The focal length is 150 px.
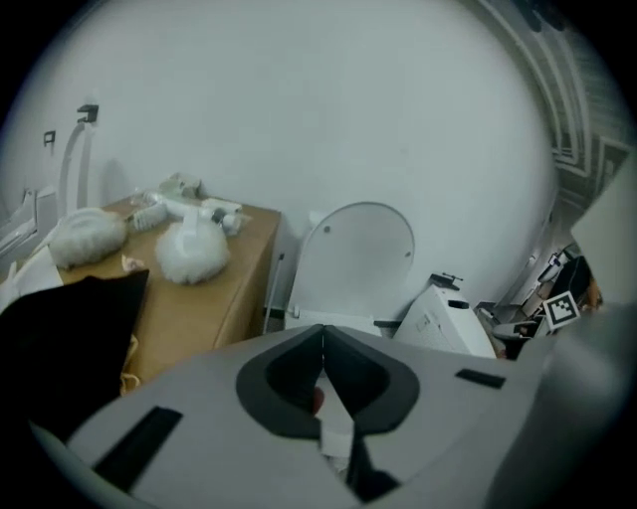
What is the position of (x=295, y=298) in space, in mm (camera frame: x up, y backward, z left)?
(-142, -454, 78)

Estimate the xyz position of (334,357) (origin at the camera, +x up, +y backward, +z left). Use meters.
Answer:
(-0.070, -0.089, -0.010)

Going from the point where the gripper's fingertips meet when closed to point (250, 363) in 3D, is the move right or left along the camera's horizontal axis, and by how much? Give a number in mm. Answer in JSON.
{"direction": "left", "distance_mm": 40}

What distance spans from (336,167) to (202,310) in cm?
56.0

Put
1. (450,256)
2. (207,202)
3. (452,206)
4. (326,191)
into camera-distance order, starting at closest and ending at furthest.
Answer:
(207,202) → (326,191) → (452,206) → (450,256)

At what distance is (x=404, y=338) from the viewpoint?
86.9 centimetres

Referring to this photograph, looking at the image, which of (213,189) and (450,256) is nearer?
(213,189)

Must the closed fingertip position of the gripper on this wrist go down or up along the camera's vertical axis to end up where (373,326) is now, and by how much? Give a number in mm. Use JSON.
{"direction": "down", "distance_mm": 231}

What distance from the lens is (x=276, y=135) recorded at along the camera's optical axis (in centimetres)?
42.3

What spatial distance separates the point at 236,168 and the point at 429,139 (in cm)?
79.5

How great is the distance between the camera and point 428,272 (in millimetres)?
834

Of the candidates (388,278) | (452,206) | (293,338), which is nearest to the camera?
(293,338)

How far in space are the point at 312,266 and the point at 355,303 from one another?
22.1 centimetres

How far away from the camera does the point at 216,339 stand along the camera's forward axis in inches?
5.74

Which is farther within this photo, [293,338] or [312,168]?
[312,168]

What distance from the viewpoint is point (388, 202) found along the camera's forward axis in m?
0.587

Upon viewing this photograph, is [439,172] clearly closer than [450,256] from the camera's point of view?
Yes

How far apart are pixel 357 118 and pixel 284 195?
15.46 inches

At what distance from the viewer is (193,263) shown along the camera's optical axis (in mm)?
176

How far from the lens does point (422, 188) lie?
1.858 ft

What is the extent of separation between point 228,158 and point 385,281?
703mm

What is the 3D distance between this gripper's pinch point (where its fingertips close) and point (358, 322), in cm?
48.0

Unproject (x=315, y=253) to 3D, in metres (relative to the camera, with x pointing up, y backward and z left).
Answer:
(0.001, -0.399, 0.013)

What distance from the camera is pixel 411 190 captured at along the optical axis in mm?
568

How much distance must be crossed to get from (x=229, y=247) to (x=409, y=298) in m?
1.094

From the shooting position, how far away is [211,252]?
20.1 cm

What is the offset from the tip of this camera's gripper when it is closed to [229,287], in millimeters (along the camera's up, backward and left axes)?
(-1, -104, 151)
